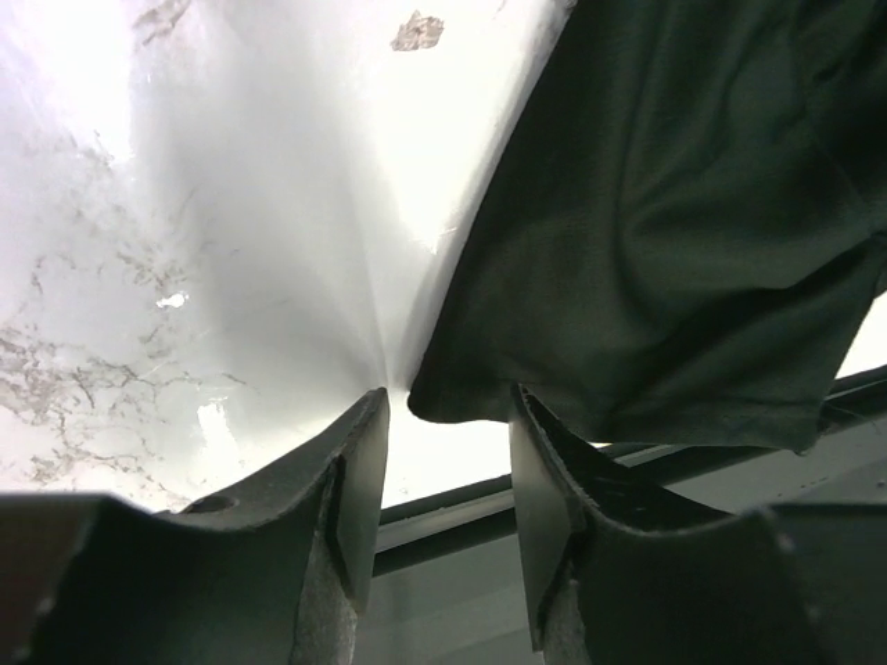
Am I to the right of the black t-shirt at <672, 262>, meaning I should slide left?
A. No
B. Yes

A.

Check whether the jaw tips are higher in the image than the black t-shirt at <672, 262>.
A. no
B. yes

A.

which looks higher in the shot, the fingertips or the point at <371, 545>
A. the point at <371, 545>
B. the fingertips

B.

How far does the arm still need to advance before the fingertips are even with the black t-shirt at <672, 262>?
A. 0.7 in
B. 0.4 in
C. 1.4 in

C.

